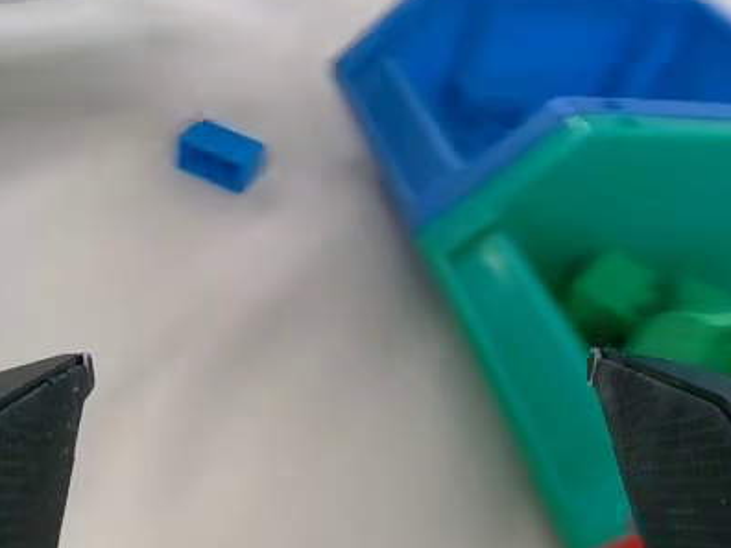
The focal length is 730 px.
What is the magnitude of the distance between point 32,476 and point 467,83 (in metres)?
0.30

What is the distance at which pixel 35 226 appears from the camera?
0.844ft

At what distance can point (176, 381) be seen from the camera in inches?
8.68

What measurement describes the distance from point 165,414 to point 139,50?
0.739 ft

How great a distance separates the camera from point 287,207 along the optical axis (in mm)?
298

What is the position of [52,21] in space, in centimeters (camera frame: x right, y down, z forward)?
(-16.0, -12.9, 37.0)

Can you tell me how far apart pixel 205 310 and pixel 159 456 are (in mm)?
60

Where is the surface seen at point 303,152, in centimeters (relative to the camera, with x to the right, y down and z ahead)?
(-2.8, -5.4, 33.2)

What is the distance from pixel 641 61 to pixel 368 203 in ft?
0.53

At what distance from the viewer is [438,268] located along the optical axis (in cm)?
24.3

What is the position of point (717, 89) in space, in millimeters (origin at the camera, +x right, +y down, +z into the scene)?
(153, -80, 336)

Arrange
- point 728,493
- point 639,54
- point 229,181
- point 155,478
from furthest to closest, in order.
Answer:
point 639,54 → point 229,181 → point 155,478 → point 728,493

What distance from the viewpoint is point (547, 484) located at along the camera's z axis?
19.0cm

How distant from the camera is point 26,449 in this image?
7.4 centimetres

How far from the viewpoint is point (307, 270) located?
272mm

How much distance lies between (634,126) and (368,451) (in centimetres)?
13.0

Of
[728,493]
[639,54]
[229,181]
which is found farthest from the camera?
[639,54]

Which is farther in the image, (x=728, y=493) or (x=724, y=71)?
(x=724, y=71)

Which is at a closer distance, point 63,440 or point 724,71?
point 63,440

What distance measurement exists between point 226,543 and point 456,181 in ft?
0.45

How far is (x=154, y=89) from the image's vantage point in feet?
1.12

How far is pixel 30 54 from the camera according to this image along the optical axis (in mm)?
342

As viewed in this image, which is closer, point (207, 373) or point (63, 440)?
point (63, 440)
